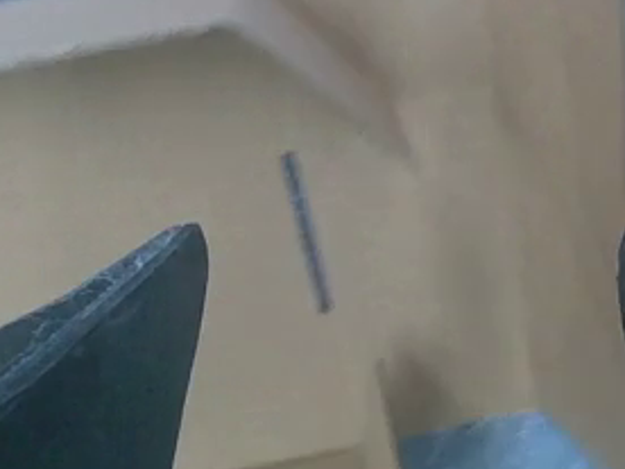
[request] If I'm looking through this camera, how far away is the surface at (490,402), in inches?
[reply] 12.7 inches
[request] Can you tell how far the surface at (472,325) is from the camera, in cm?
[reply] 31.1 centimeters
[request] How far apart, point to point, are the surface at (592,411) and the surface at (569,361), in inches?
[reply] 0.7 inches
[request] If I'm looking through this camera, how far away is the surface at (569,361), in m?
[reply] 0.289 meters
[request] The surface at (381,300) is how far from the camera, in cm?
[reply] 30.3 centimeters
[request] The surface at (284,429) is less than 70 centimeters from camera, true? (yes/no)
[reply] Yes
